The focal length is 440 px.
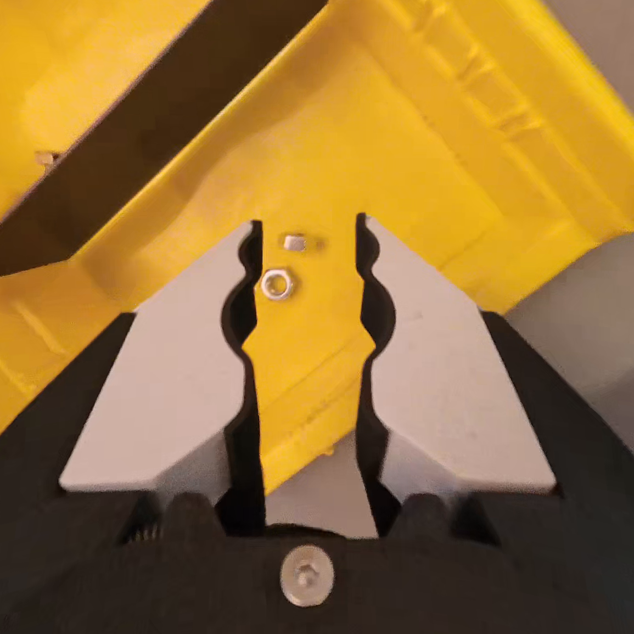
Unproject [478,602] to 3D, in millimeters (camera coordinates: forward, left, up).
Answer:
(51, -17, -30)

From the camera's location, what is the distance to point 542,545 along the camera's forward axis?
59mm

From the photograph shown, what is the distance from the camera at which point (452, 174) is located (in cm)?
20.9

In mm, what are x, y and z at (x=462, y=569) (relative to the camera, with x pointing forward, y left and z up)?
(53, -16, -27)

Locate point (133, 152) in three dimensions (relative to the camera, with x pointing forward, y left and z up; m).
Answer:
(0.175, 0.076, 0.070)

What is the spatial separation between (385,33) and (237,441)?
0.171 meters

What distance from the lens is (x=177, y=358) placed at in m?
0.083

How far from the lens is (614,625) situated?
5.0 cm

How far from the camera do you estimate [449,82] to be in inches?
6.20

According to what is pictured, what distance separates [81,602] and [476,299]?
0.157 metres

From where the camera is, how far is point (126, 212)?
0.747 ft

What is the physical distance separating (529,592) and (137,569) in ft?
0.141

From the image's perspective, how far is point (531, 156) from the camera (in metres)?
0.151

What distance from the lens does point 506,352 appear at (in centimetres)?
8.5

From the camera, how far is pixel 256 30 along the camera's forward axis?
15.9cm
